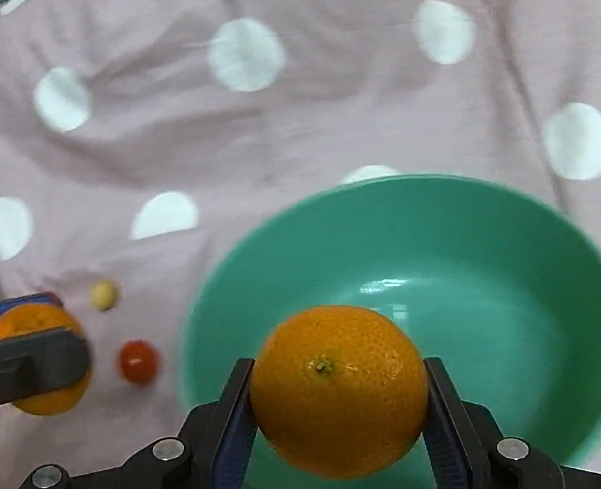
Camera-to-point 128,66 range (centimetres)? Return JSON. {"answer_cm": 36.6}
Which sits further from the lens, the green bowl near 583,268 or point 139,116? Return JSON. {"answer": "point 139,116"}
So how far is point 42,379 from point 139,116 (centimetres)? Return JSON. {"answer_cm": 34.0}
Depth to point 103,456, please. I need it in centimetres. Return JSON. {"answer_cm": 23.9}
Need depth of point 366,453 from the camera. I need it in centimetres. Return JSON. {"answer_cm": 9.2}
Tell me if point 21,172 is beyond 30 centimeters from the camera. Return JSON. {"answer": true}
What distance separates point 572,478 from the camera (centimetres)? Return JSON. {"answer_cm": 6.3}
